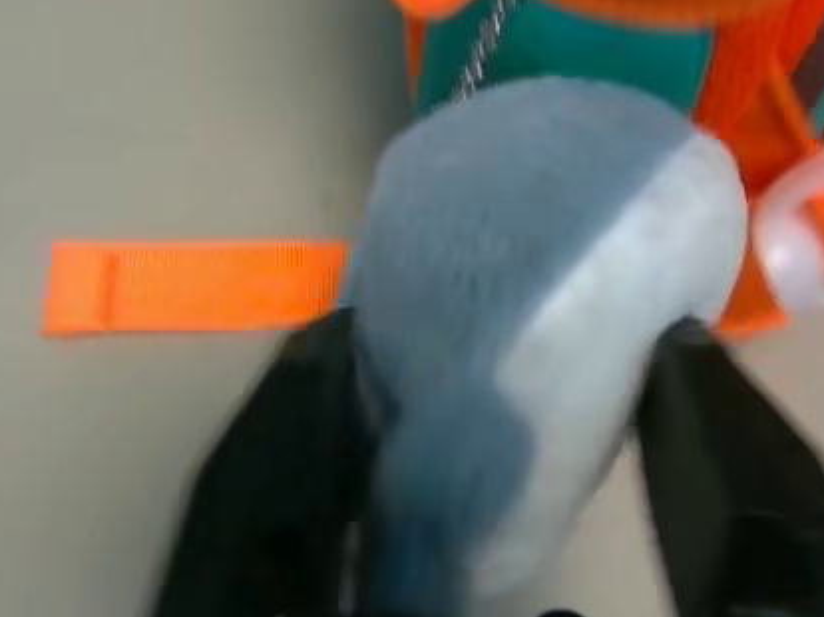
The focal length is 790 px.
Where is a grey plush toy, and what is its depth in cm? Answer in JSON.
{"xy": [556, 219], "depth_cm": 10.5}
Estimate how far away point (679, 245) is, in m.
0.111
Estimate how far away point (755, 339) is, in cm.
20.9
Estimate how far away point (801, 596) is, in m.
0.072
